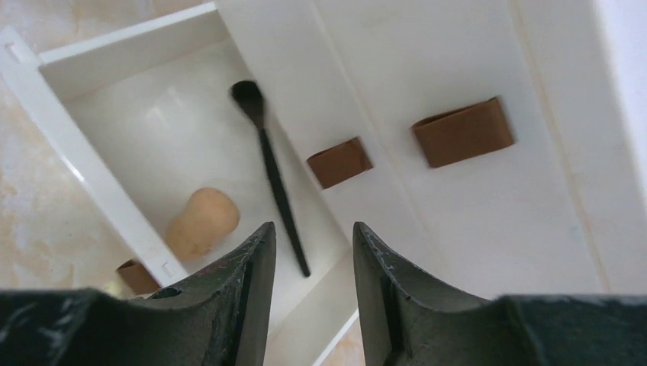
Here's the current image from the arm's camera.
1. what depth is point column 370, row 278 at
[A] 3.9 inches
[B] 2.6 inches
[A] 3.9 inches
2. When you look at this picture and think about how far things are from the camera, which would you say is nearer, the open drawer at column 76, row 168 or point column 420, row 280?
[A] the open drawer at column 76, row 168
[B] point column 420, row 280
[B] point column 420, row 280
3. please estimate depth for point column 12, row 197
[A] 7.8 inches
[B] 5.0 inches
[A] 7.8 inches
